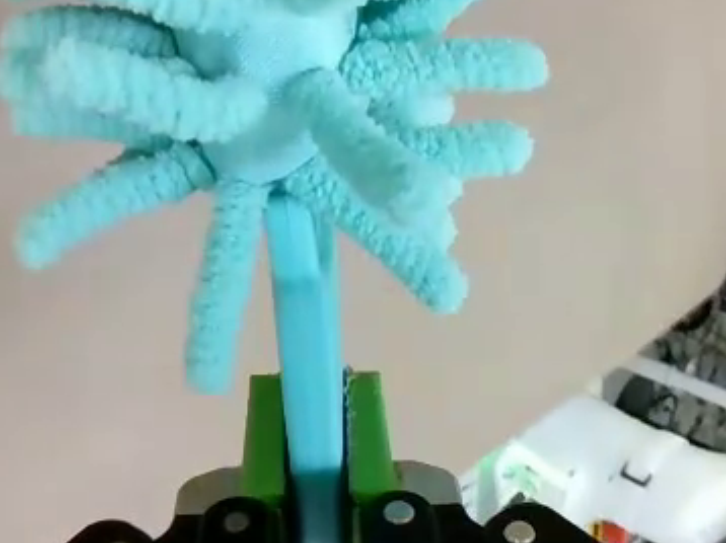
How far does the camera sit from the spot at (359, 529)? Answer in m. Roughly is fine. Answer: About 0.11 m.
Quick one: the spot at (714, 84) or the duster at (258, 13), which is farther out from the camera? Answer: That would be the spot at (714, 84).
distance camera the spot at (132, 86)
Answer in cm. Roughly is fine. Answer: Roughly 9 cm.
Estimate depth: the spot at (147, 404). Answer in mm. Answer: Estimated at 342 mm.
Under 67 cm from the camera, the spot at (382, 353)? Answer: yes
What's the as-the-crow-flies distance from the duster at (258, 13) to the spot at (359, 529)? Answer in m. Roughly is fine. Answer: Around 0.08 m, point to point.
